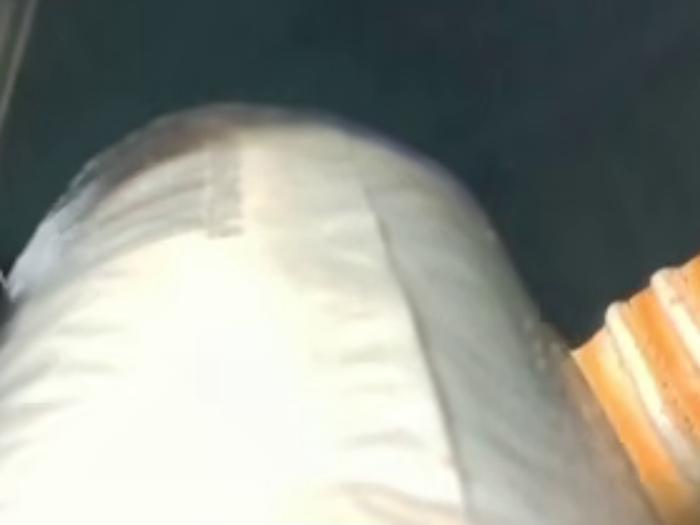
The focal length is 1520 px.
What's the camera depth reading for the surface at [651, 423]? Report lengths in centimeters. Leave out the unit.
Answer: 35.2
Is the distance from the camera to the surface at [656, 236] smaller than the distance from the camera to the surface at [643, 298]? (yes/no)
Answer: no
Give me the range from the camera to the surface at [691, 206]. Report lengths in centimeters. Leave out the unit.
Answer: 42.1
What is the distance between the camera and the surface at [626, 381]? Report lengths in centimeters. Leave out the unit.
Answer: 35.8
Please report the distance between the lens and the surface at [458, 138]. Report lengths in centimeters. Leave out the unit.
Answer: 46.6
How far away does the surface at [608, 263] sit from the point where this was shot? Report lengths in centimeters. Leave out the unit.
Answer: 43.1
